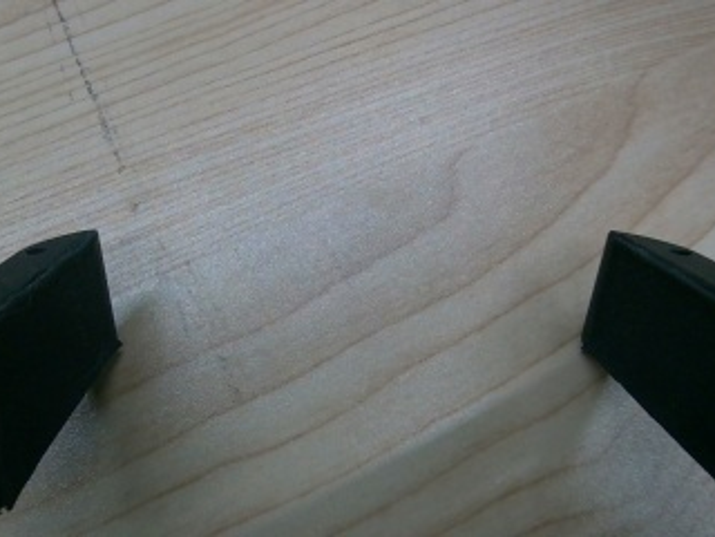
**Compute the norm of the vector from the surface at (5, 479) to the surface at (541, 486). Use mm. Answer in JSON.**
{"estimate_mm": 85}

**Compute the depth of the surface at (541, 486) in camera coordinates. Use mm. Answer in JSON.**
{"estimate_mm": 90}

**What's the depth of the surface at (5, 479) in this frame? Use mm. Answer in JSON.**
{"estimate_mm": 57}

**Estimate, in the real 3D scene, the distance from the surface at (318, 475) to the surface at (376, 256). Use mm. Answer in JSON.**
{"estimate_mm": 44}

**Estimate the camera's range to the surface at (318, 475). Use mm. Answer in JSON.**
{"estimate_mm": 86}

